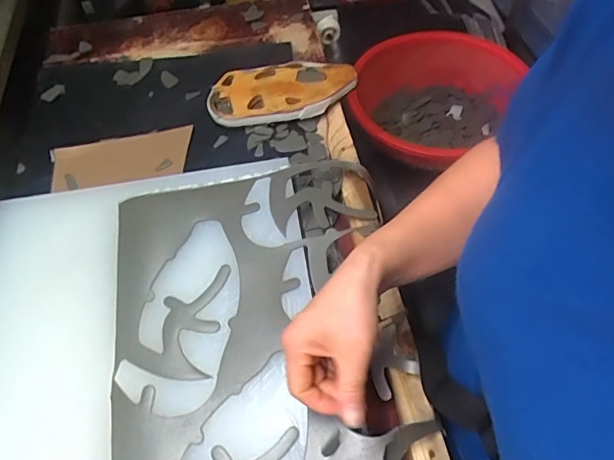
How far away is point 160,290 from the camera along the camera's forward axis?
1.614 ft

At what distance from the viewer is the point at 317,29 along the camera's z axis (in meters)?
0.815

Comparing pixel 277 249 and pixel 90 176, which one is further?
pixel 90 176

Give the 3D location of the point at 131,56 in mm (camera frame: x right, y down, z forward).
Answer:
(-285, -282, 759)

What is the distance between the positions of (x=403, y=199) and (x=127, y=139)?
62.4 centimetres

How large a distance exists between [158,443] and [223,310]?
13.3cm

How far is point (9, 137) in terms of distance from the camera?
0.616 meters

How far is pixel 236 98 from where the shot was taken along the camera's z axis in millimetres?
669

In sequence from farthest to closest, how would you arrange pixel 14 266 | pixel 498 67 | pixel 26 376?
pixel 498 67
pixel 14 266
pixel 26 376

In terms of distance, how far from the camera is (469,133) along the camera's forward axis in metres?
1.027

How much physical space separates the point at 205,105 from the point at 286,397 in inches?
17.63

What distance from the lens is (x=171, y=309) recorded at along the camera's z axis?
48.1 centimetres

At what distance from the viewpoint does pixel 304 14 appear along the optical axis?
813mm

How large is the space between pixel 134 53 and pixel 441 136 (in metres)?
0.643

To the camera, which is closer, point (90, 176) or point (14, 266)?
point (14, 266)

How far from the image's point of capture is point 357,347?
1.149 feet

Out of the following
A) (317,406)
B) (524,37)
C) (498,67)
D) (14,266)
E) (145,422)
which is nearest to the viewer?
(317,406)

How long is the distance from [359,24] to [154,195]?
102.6 cm

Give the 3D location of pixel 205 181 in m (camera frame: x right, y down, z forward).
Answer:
(-0.123, -0.059, 0.568)

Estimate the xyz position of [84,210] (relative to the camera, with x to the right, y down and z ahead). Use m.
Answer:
(-0.268, -0.023, 0.564)

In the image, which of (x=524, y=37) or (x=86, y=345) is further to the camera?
(x=524, y=37)

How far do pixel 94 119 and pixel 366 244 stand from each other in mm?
509

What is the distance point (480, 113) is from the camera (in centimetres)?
107.9
